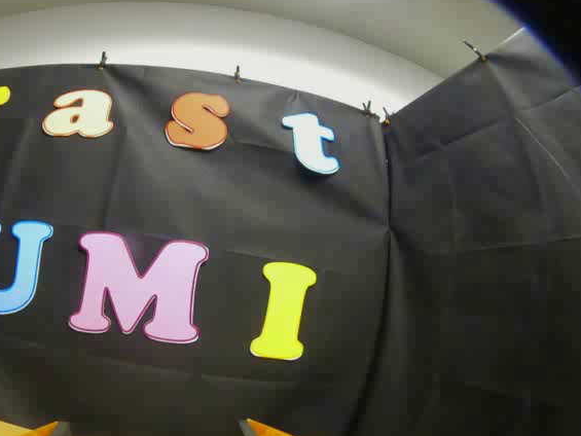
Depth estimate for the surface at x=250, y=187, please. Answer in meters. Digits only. 0.988
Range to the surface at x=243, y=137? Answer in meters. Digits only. 1.051
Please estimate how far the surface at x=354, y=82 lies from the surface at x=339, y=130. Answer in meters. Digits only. 0.428
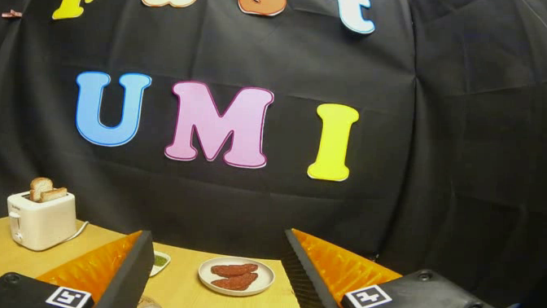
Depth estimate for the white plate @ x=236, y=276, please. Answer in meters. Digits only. 0.633
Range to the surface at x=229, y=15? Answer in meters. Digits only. 0.860
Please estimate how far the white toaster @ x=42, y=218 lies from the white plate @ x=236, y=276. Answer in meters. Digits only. 0.542
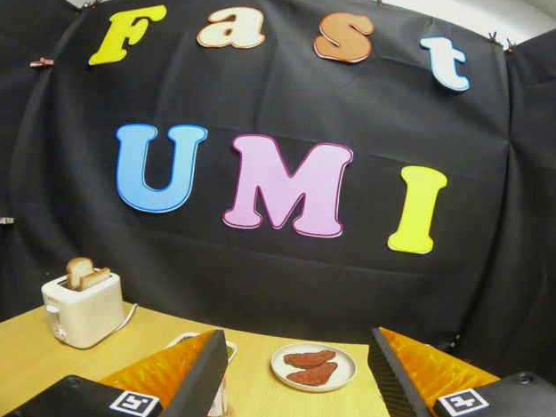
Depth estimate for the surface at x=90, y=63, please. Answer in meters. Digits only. 0.859
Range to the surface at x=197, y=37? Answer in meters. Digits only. 0.829
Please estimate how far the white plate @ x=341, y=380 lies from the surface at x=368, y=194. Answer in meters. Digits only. 0.577
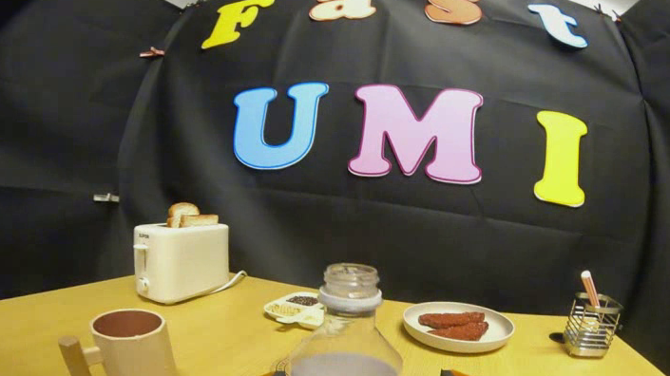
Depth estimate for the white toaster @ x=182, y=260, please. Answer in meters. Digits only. 0.554
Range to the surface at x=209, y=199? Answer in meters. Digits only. 0.964
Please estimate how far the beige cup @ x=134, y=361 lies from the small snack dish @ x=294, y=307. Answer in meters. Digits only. 0.332
